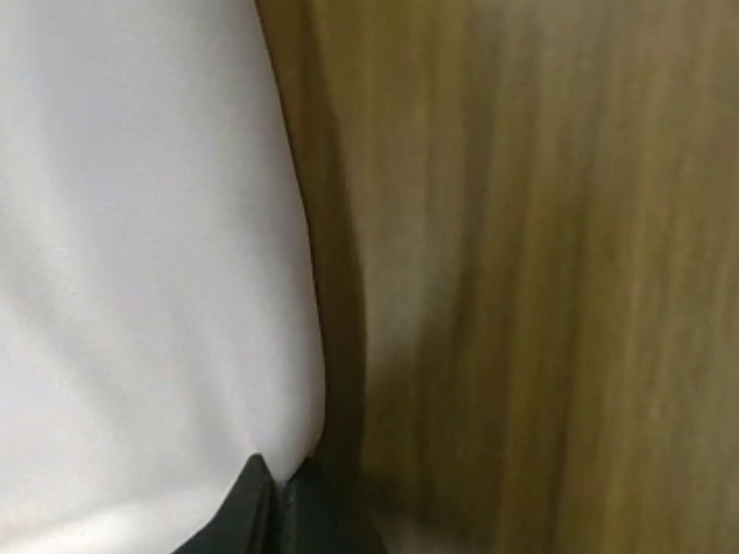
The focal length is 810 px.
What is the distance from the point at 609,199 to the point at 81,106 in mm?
92

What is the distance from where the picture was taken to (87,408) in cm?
15.7

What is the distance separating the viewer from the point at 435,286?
0.14 metres

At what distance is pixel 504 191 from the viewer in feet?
0.45

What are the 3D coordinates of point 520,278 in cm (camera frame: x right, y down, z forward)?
(2.5, 0.0, 13.6)

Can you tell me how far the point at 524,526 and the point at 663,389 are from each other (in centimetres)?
3.4

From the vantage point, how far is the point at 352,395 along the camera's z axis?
0.487 ft

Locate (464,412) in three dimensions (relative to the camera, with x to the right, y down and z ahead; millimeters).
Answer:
(17, 24, 142)

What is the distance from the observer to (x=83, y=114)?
14.7 centimetres

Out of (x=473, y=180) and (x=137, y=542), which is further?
(x=137, y=542)

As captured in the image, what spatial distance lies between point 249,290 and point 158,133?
32mm

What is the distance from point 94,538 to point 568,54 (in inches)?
5.06

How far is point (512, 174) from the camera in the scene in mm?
135

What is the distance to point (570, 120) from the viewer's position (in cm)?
13.1

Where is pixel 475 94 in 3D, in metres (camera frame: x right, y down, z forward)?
(0.017, -0.029, 0.135)

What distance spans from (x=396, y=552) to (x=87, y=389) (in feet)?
0.22

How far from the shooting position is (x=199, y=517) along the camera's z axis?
0.503 ft

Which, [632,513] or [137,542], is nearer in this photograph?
[632,513]

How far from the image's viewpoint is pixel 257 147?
142 mm

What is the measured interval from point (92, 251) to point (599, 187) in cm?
9.0
